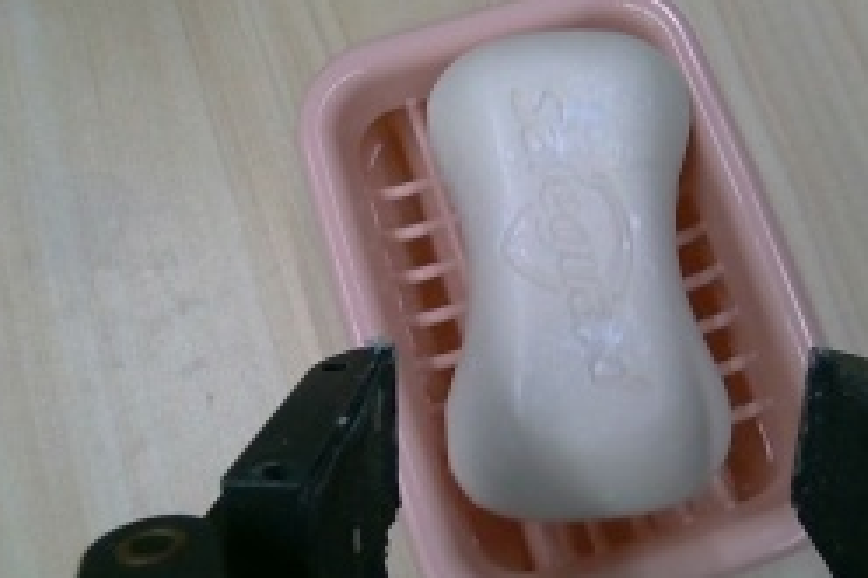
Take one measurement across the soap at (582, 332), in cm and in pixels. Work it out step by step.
Actual size ≈ 8.8 cm
Endpoints: (563, 33), (594, 519)
Apparent size = sqrt((594 - 563)^2 + (519 - 33)^2) = 487 px
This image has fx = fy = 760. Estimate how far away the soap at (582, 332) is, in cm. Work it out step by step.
Depth = focal length * actual size / apparent size = 760 * 8.8 / 487 = 13.7 cm
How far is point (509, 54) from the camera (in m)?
0.14
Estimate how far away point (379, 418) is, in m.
0.09
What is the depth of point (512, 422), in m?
0.13
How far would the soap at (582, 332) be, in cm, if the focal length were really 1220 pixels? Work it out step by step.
Depth = focal length * actual size / apparent size = 1220 * 8.8 / 487 = 22.0 cm
